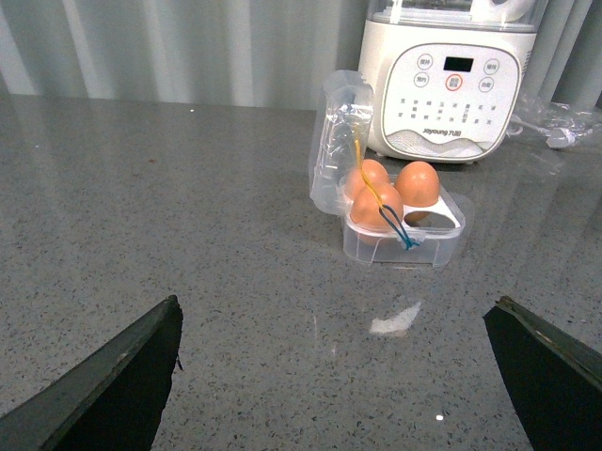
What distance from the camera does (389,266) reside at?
316 millimetres

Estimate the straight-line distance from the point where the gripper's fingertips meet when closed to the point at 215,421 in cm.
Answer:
13.5

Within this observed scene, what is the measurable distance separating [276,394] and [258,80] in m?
0.630

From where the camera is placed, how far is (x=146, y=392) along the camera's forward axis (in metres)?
0.081

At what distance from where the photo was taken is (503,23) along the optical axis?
436 millimetres

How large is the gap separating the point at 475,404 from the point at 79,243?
0.325 m

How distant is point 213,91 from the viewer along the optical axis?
28.46 inches

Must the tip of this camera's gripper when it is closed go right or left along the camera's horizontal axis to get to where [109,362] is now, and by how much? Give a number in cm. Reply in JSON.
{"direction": "left", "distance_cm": 4.6}

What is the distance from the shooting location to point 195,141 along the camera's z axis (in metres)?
0.552

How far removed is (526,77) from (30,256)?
774mm

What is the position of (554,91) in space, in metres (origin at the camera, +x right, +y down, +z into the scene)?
(0.468, -0.258, 0.685)

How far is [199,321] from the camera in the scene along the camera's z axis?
255 mm

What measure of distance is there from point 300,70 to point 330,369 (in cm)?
60.9

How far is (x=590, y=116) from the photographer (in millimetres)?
610

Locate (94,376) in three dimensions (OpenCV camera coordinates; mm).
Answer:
(-38, 27, 69)

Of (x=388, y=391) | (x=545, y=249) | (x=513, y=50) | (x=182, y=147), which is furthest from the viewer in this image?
(x=182, y=147)

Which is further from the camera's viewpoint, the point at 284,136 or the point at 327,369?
the point at 284,136

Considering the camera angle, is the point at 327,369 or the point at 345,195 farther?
the point at 345,195

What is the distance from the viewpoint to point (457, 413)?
0.206 m

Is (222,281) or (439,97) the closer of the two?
(222,281)

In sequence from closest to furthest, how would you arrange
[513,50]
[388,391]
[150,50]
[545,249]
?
1. [388,391]
2. [545,249]
3. [513,50]
4. [150,50]

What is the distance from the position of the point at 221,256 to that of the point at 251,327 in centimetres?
8.6

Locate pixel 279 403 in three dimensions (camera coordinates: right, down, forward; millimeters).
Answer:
(-11, 96, 207)

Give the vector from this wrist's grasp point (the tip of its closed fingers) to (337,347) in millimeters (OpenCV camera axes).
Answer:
(15, 53, 140)

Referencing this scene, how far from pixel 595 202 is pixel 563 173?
0.088 metres

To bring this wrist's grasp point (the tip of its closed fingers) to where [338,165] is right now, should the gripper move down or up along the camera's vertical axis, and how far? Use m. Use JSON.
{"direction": "up", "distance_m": 0.072}

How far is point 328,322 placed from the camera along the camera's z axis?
259mm
